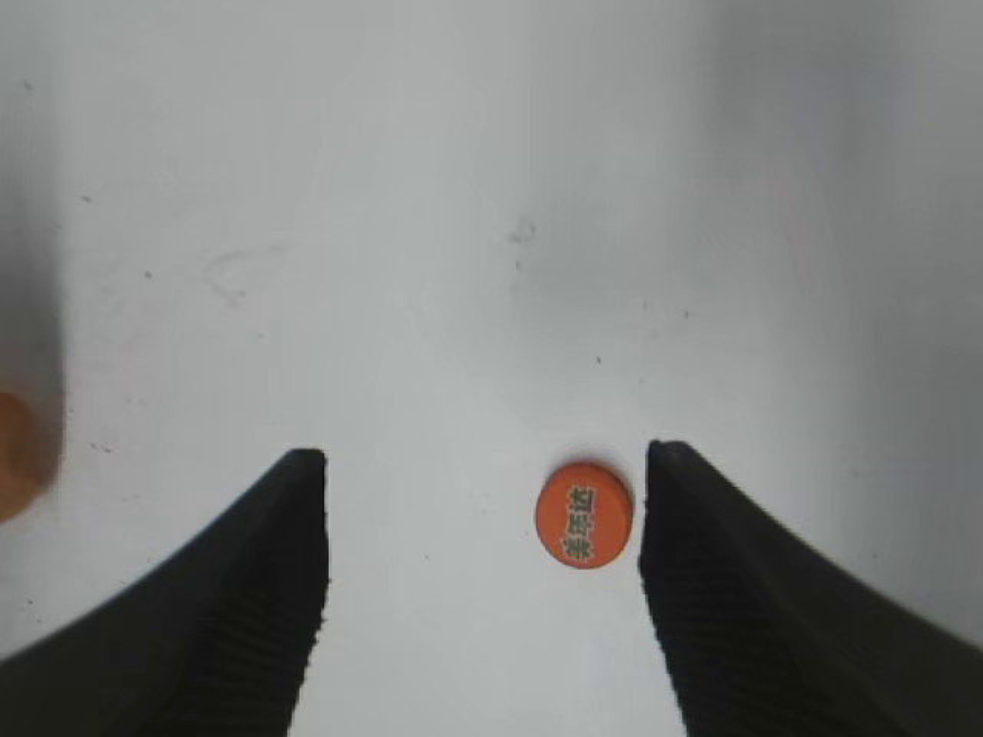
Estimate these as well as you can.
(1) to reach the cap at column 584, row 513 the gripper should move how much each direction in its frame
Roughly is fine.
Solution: 32 millimetres to the right, then 73 millimetres down, then 91 millimetres forward.
